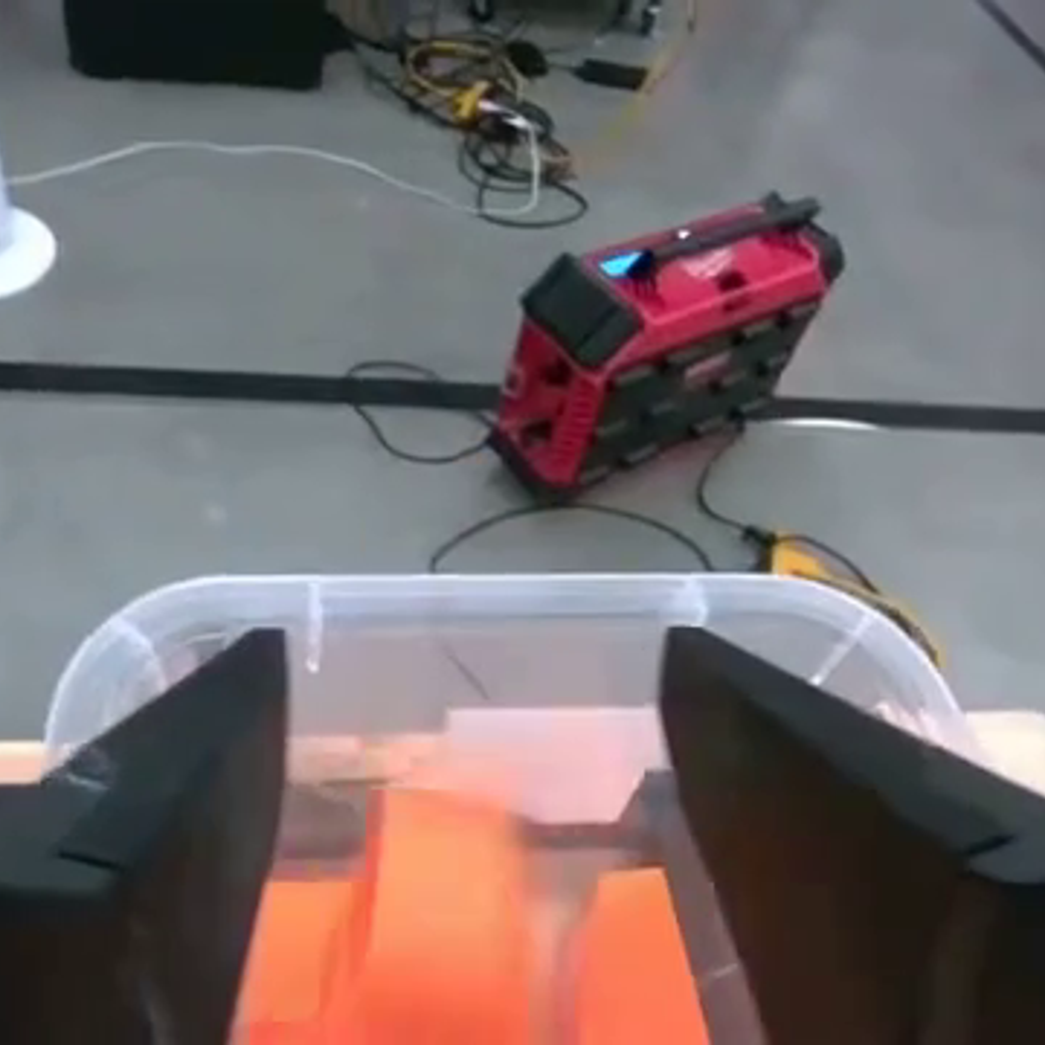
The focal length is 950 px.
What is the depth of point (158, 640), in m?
0.195
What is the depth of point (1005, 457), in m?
1.779
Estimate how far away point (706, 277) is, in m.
1.333
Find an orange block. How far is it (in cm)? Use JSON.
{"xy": [634, 1005], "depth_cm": 28.6}
